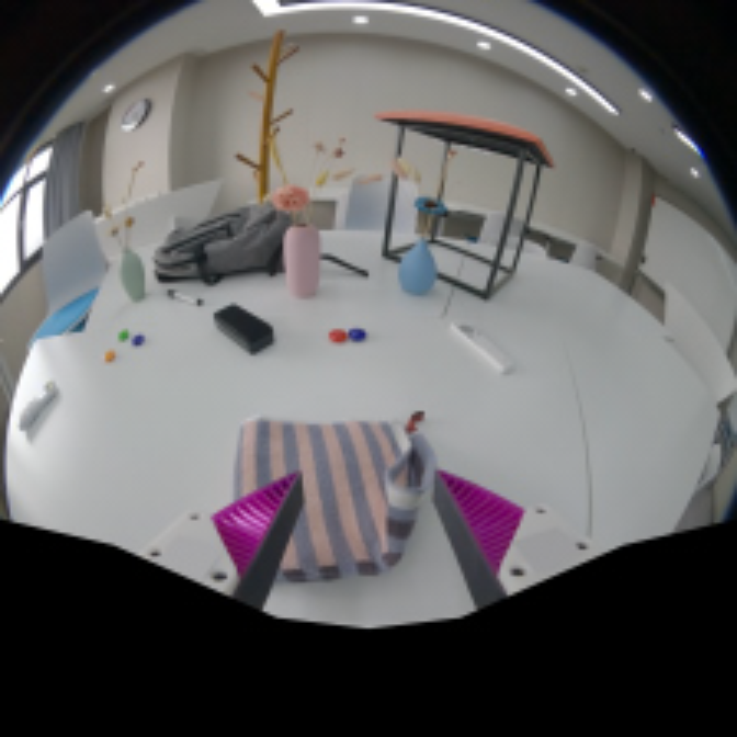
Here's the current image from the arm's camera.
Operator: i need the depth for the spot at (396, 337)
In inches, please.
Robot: Roughly 20.2 in
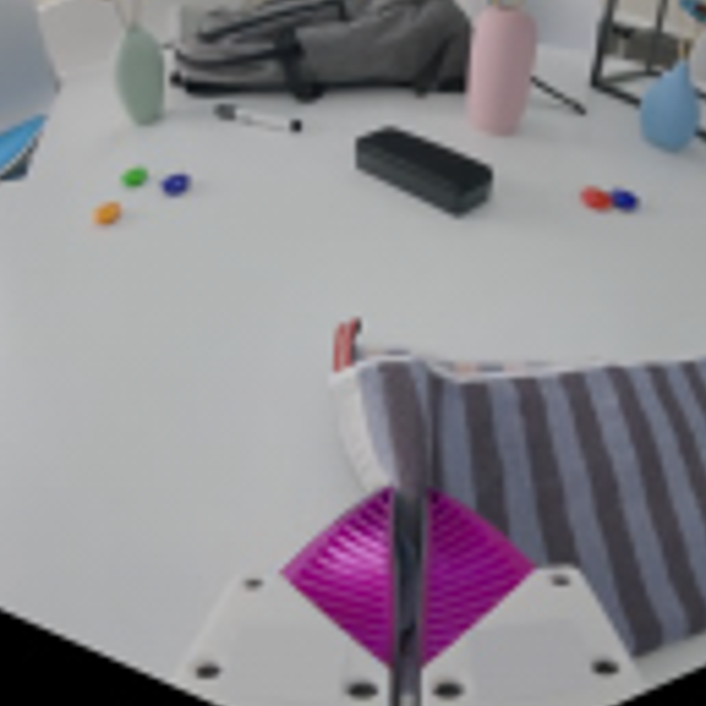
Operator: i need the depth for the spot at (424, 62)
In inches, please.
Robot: Roughly 22.3 in
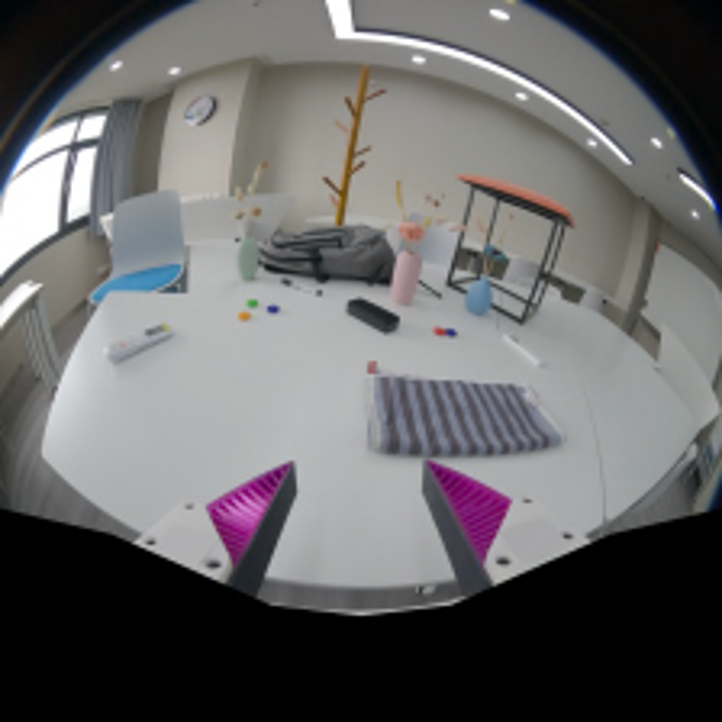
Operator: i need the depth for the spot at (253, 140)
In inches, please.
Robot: Roughly 82.1 in
